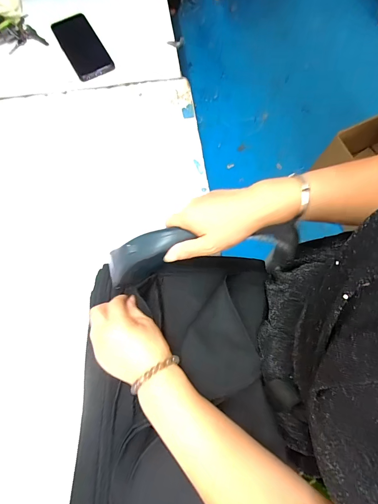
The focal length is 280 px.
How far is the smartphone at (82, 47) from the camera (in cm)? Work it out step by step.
Edge pixels: (66, 18), (99, 76)
True size across the view ≈ 13.6 cm
Size in the image = √((99 − 66)² + (76 − 18)²) = 67 px
Distance from the camera = focal length × true size ÷ size in the image = 280 × 13.6 ÷ 67 = 56.8 cm
